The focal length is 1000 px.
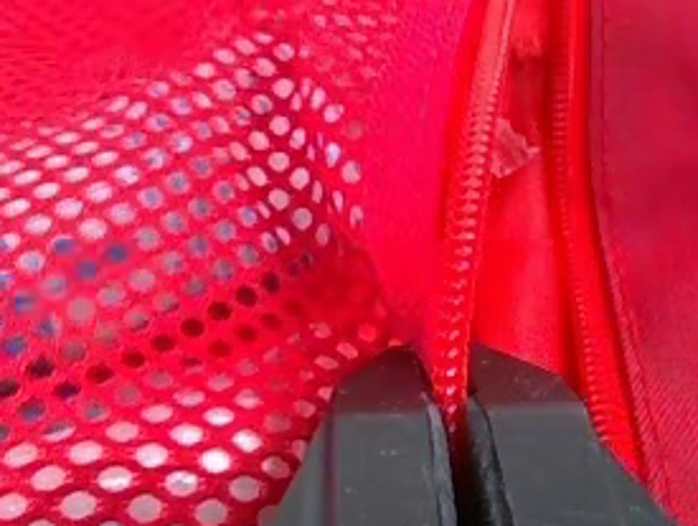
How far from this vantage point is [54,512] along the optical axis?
91mm

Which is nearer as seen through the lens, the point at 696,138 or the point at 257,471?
the point at 257,471

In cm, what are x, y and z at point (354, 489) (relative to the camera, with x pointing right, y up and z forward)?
(0.0, -1.5, 6.6)

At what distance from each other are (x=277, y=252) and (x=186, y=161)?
0.017 m

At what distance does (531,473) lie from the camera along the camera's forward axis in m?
0.067

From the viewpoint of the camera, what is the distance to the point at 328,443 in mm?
72

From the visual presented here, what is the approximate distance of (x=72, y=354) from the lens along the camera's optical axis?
105 mm

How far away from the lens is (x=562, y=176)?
13.6cm

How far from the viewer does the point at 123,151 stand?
12.2cm

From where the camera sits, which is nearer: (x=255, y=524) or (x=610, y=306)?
(x=255, y=524)

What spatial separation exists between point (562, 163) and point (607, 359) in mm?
34

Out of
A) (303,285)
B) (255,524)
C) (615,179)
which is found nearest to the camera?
(255,524)

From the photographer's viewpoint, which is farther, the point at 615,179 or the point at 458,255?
the point at 615,179

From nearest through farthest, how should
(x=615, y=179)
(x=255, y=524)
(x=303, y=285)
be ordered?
(x=255, y=524)
(x=303, y=285)
(x=615, y=179)

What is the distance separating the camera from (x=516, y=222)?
133 millimetres

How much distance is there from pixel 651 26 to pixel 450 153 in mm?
69

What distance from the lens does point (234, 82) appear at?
12.9cm

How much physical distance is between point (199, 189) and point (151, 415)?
3.1 centimetres

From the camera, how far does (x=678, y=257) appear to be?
5.25 inches

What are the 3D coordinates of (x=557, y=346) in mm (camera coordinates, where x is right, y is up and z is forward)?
(24, -10, 116)

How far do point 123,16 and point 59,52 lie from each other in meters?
0.012

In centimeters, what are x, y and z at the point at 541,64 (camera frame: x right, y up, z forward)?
(2.8, 2.9, 14.6)

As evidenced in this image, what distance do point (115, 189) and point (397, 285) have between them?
0.038 m
